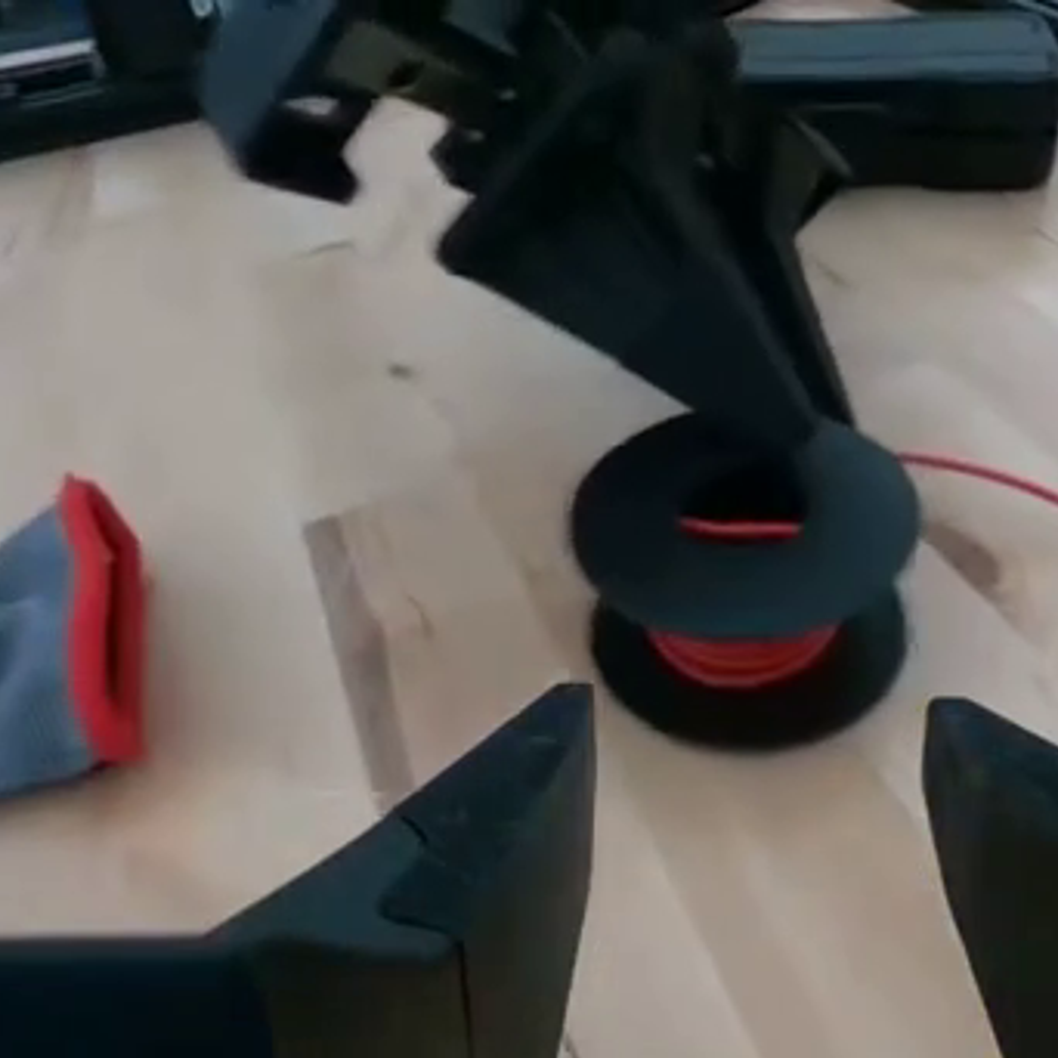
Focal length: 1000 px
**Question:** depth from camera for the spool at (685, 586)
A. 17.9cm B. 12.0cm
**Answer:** A

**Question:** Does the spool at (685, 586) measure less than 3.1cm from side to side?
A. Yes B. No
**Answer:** B

